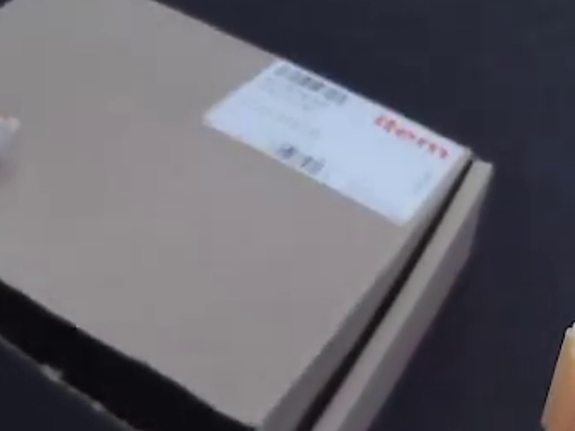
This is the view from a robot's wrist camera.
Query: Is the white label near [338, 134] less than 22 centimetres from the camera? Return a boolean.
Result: False
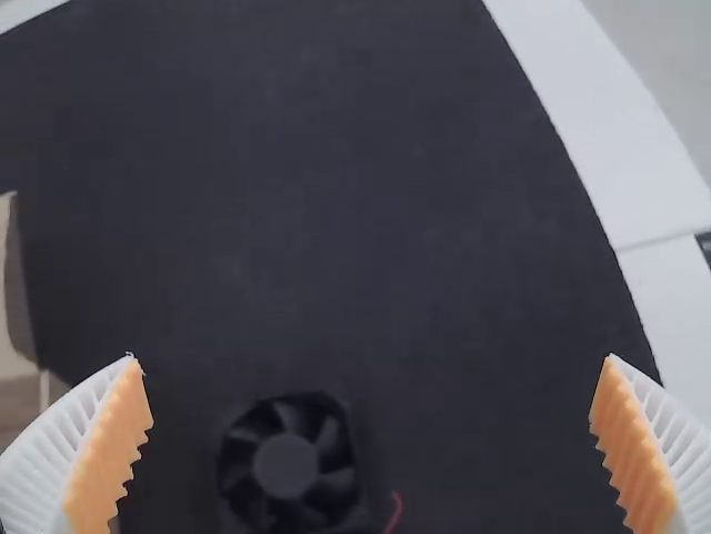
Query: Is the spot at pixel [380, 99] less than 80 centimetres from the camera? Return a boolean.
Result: True
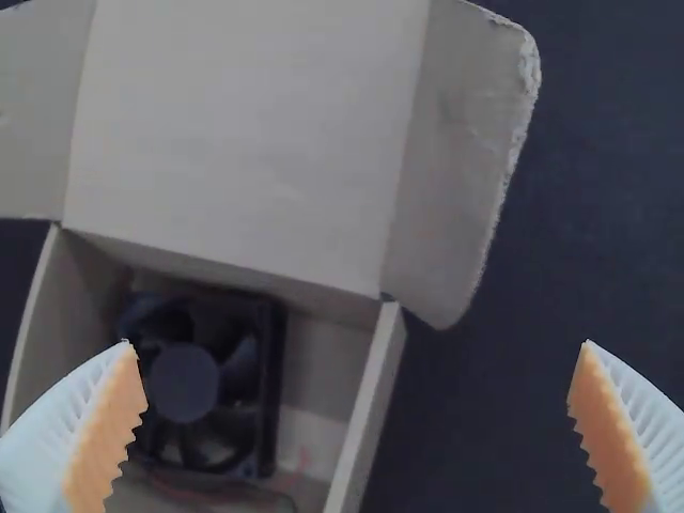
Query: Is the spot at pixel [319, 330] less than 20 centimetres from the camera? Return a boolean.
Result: False
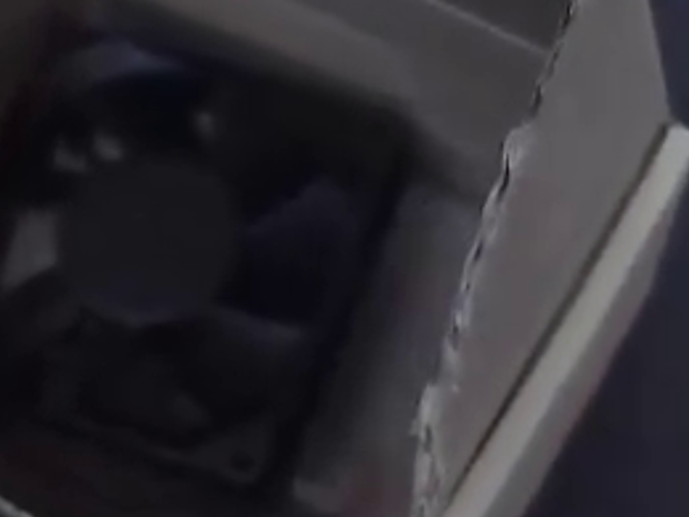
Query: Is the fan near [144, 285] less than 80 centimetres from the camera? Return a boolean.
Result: True
